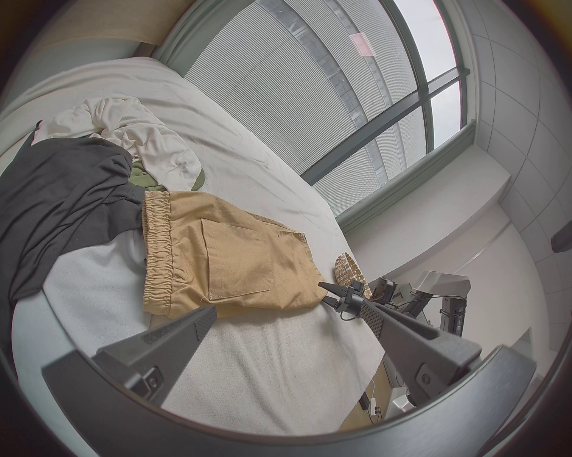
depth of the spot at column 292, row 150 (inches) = 50
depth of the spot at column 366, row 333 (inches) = 22
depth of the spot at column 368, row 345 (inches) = 20
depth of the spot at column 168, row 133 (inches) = 10
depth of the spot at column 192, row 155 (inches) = 12
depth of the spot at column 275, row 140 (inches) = 46
